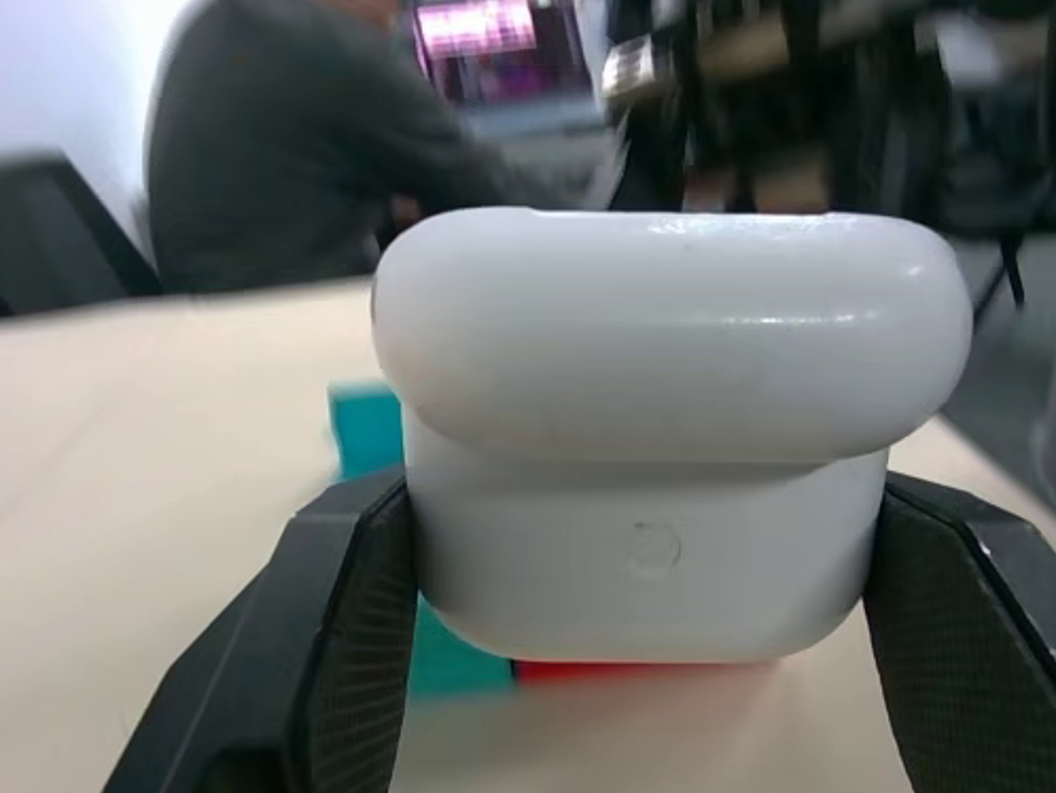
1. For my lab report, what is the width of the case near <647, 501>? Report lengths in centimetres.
Maybe 4.9cm.
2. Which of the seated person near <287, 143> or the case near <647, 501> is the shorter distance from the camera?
That's the case.
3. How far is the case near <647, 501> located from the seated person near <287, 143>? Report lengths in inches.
Close to 37.0in.
